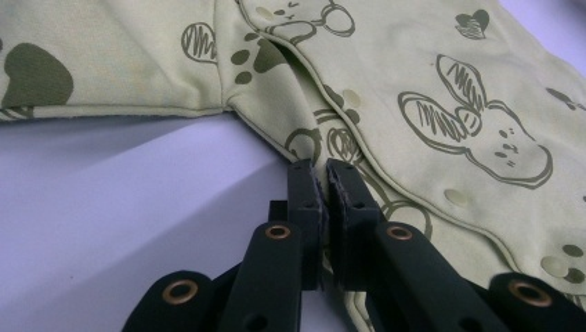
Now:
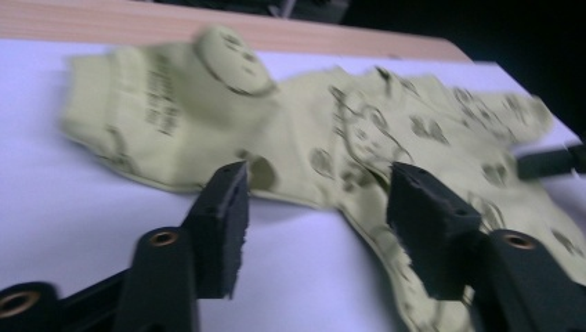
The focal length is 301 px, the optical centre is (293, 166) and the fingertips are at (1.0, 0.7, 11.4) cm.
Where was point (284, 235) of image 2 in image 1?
[140, 169]
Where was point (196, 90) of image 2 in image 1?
out of view
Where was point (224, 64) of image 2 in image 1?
out of view
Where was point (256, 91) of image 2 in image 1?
out of view
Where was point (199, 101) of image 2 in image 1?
out of view
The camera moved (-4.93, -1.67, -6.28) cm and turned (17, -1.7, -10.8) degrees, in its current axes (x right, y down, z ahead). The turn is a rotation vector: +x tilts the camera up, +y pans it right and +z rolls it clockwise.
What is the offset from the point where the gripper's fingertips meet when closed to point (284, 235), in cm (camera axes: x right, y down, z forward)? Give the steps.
Same point in image 1: (140, 169)
Lens distortion: small
With the camera's turn undone = (140, 169) rotated by (-17, 1.7, 10.8) degrees = (140, 231)
Parallax in x = 140 − 284 = -144 px
Pixels from centre = 140 − 293 = -153 px
Depth = (focal length × move right − pixels from centre × move ahead) / parallax = (301 × (-4.93) − (-153) × (-6.28)) / (-144) = (-1483.93 − 960.84) / (-144) = -2444.77 / (-144) = 17.0 cm
Right of the camera = (x − centre x) × depth / focal length = (284 − 293) × 17.0 / 301 = -0.5 cm
Down from the camera = (y − centre y) × depth / focal length = (235 − 166) × 17.0 / 301 = 3.9 cm
Offset = (right, down, depth) − fingertips = (-0.5, 3.9, 17.0) − (1.0, 0.7, 11.4) = (-1.5, 3.2, 5.6) cm
Between the fingers? no
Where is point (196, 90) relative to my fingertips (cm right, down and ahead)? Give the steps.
Same point in image 1: out of view, so can't triangulate
Estimated depth ≈ 16.6 cm
Right of the camera = (x − centre x) × depth / focal length = (196 − 293) × 16.6 / 301 = -5.3 cm
Down from the camera = (y − centre y) × depth / focal length = (90 − 166) × 16.6 / 301 = -4.2 cm
Offset = (right, down, depth) − fingertips = (-5.3, -4.2, 16.6) − (1.0, 0.7, 11.4) = (-6.3, -4.9, 5.2) cm
Between the fingers? no
